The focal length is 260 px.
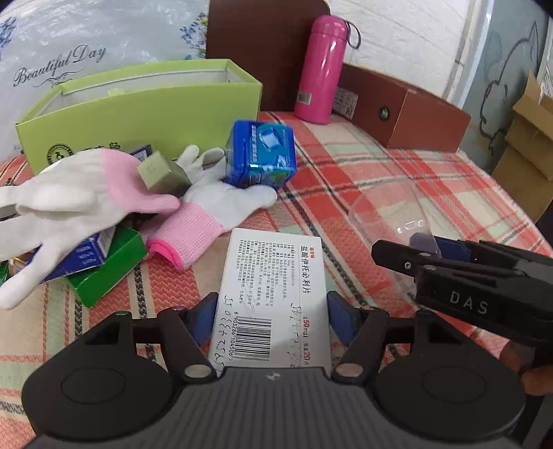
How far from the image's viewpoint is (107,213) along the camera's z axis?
0.428 feet

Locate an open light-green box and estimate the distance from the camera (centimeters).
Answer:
(138, 111), 21.0 centimeters

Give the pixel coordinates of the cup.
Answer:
(391, 214)

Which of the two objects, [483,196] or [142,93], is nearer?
[142,93]

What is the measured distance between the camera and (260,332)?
12.4 centimetres

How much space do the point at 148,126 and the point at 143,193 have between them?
0.345 feet

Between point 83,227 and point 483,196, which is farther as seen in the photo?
point 483,196

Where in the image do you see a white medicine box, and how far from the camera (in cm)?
[271, 297], 13.9 cm

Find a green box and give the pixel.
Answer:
[107, 266]

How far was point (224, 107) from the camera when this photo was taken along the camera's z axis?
0.813 feet

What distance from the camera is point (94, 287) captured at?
13.4 centimetres

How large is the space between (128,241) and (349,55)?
0.534 metres

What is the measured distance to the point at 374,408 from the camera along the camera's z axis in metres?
0.046

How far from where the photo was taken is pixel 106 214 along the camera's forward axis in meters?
0.130

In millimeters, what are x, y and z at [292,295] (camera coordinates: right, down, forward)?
(11, 35, 141)

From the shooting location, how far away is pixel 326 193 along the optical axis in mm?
278

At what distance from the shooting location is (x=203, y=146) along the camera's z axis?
276mm

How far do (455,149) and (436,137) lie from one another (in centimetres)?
12.8

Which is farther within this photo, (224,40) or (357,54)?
(357,54)

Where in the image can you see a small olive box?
[162,174]

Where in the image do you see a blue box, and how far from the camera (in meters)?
(261, 155), 0.217 meters

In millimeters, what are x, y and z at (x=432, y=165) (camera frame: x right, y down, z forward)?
(299, -128, 403)

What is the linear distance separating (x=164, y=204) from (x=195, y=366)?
14.2 cm
